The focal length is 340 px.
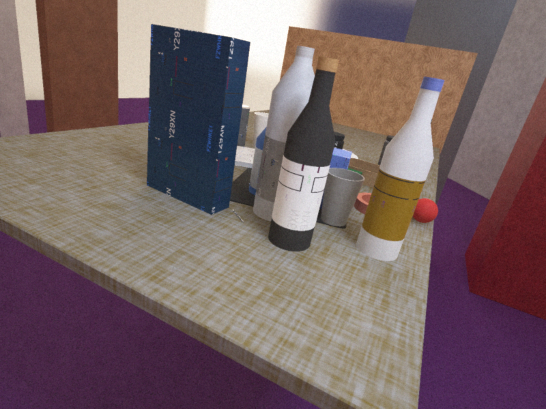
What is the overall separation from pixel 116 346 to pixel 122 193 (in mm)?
793

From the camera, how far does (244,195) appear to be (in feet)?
2.465

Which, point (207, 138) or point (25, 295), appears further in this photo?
point (25, 295)

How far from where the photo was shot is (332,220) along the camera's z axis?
26.73 inches

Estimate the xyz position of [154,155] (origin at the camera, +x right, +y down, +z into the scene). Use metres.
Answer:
(-0.237, -0.099, 0.679)

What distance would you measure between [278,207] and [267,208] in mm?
91

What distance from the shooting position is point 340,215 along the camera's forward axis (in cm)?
67.2

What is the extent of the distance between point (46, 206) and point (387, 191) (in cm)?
56.3

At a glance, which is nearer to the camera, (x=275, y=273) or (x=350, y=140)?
(x=275, y=273)

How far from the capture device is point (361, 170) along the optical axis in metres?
0.969

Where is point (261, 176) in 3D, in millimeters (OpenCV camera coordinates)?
(-21, -53, 640)

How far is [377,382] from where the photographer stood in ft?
1.155

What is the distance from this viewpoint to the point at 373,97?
192.4cm

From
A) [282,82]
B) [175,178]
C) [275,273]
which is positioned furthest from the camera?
[175,178]

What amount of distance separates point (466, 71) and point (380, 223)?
1545 millimetres

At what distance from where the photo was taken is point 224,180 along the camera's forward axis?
63.7 centimetres

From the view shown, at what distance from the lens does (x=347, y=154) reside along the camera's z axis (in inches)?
28.77
